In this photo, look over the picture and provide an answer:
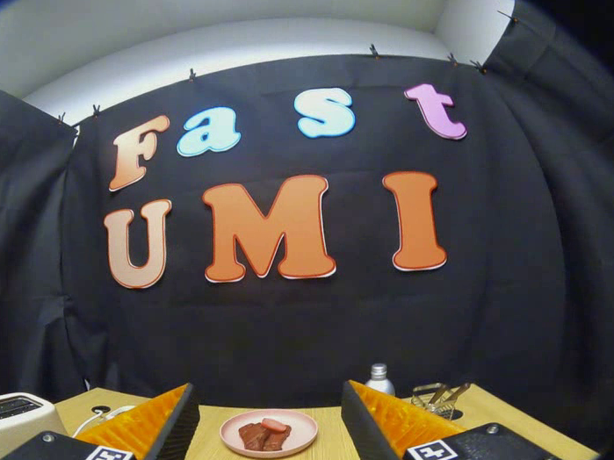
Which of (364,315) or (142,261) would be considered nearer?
(364,315)

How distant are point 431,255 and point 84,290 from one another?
4.025ft

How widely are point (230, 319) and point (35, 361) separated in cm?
82.1

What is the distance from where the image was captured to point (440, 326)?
2.268ft

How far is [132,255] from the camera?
0.859m

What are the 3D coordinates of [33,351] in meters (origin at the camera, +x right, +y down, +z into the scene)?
(-0.995, 0.469, 0.598)

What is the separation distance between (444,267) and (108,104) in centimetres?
178.6

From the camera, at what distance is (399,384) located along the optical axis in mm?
654

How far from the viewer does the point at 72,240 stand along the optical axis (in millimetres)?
911

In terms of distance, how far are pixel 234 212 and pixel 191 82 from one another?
2.613 ft

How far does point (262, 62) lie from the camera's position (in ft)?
3.407

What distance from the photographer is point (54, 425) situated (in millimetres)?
188

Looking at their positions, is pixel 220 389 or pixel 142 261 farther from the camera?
pixel 142 261

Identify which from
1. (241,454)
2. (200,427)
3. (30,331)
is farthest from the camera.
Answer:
(30,331)

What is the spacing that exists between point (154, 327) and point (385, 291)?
0.716 m

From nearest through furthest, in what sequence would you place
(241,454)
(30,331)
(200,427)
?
(241,454), (200,427), (30,331)

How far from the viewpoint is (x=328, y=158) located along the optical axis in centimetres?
85.8

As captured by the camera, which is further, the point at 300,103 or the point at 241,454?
the point at 300,103

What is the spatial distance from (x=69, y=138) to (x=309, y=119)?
4.087ft

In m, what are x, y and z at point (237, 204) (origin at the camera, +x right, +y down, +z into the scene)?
(-0.203, -0.089, 0.837)

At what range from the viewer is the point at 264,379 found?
2.277 ft

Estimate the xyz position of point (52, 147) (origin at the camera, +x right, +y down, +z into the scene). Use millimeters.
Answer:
(-1216, -546, 958)

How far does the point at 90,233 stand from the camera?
91.4 centimetres
